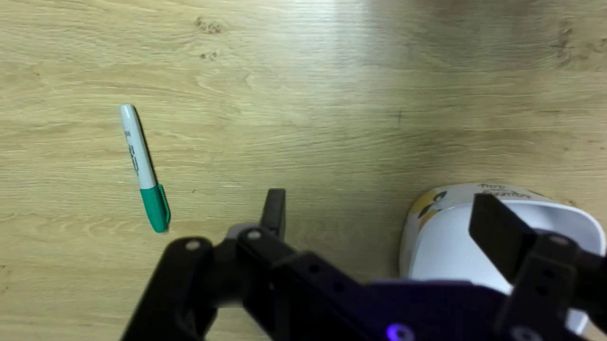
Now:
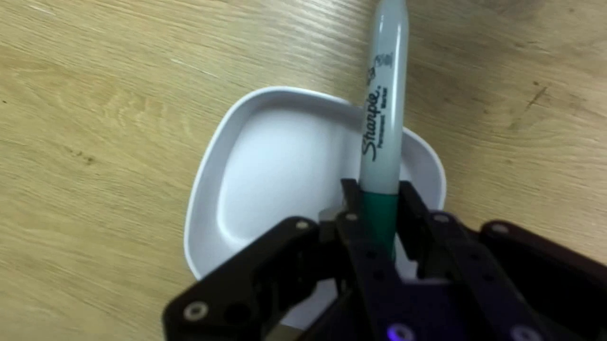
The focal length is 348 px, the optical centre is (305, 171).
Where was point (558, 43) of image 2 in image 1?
out of view
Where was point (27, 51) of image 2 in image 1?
[228, 217]
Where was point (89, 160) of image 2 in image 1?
hidden
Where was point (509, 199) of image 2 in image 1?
out of view
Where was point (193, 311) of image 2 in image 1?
on the gripper
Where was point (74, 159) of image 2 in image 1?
hidden
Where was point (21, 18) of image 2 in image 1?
[218, 196]
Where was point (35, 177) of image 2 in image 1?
hidden
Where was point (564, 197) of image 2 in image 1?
out of view
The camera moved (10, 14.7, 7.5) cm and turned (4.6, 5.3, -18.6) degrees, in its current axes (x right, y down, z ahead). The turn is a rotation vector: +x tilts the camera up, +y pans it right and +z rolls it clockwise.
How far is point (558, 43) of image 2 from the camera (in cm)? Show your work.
Match in image 1: out of view, so can't triangulate
Depth by eye ≈ 28.5 cm
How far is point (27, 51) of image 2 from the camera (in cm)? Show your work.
Match in image 1: (228, 217)
Lens distortion: small
With the camera's turn undone = (228, 217) rotated by (-4.6, -5.3, 18.6) degrees = (177, 213)
Parallax in y = 213 − 51 = 162 px
Pixels from centre = 213 − 171 = 42 px
Depth = (focal length × move down − pixels from centre × move ahead) / parallax = (348 × 14.7 − 42 × 7.5) / 162 = (5115.6 − 315) / 162 = 4800.6 / 162 = 29.6 cm
